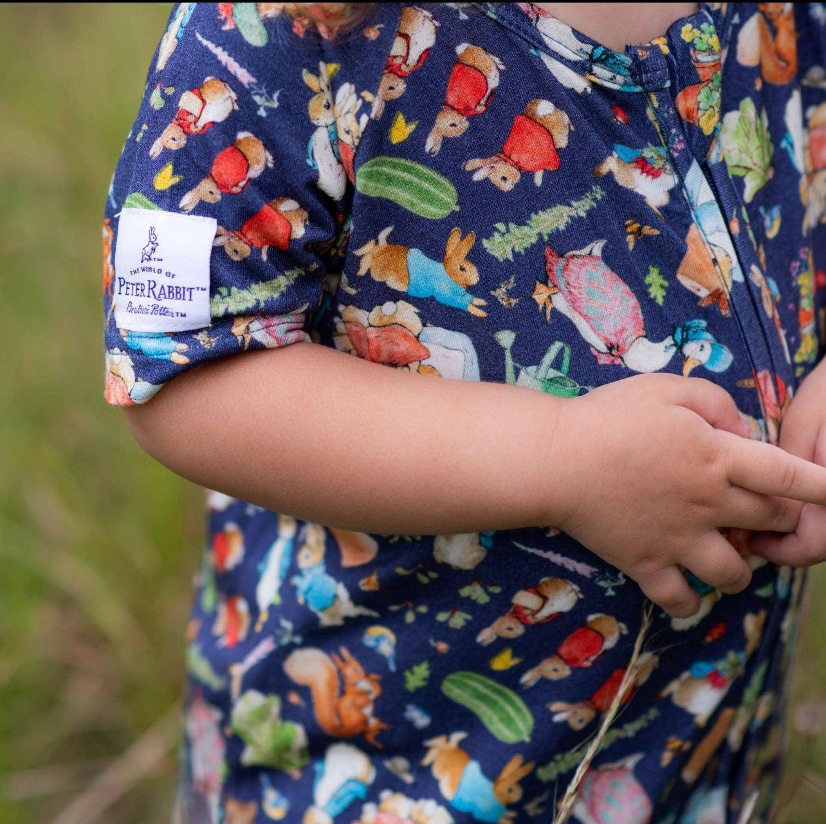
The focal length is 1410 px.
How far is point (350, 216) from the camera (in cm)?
41.9
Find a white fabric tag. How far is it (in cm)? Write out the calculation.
Position in the image: (163, 271)
Edges: (159, 331), (166, 212)
Span in the image = √((166 − 159)² + (331 − 212)²) = 119 px
Actual span ≈ 3.4 cm
Depth = focal length × actual span ÷ span in the image = 1410 × 3.4 ÷ 119 = 40.3 cm
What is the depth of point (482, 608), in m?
0.460
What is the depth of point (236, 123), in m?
0.396
